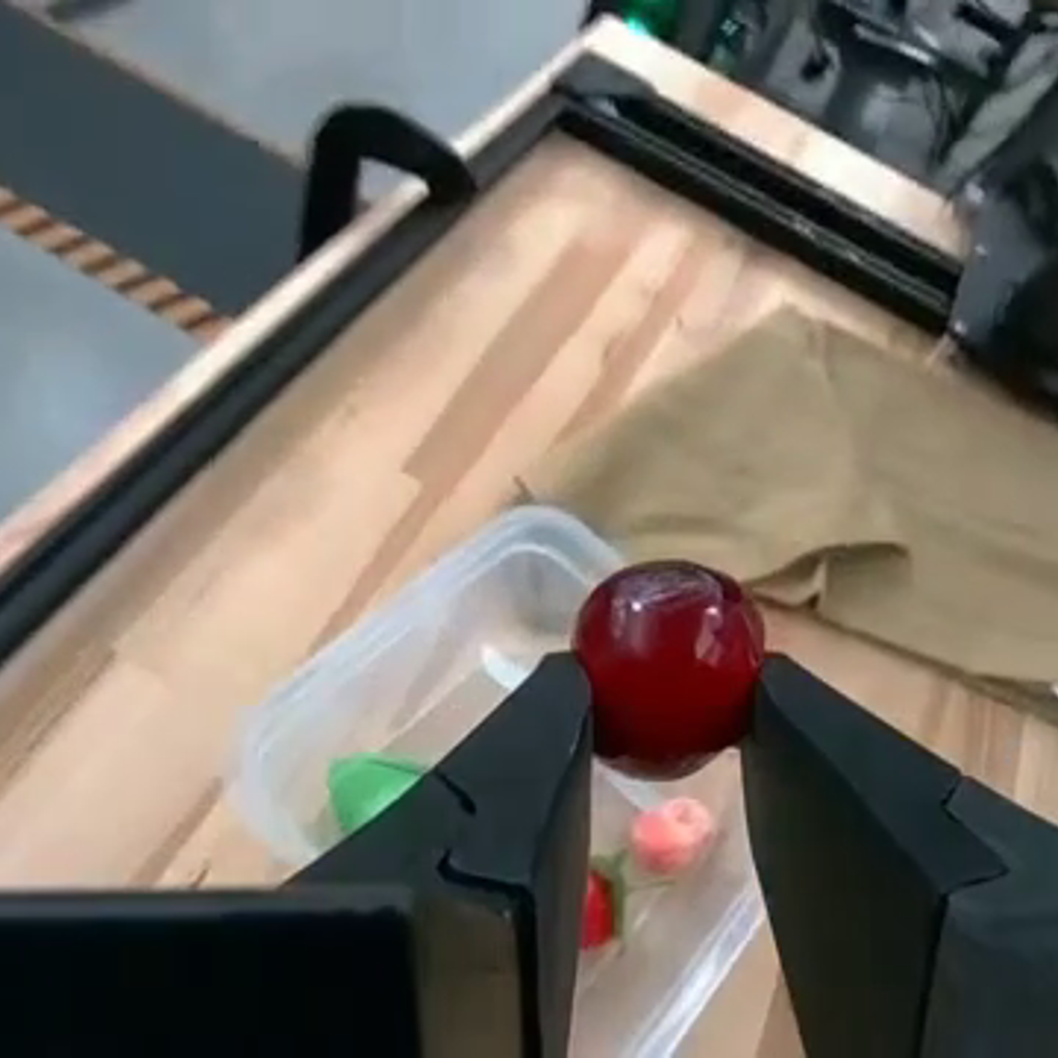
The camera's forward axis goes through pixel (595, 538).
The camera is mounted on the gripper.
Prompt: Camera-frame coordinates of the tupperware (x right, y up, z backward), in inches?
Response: (-2.8, -3.1, -15.3)

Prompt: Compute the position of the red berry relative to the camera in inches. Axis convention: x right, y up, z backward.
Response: (0.3, -0.5, -3.8)

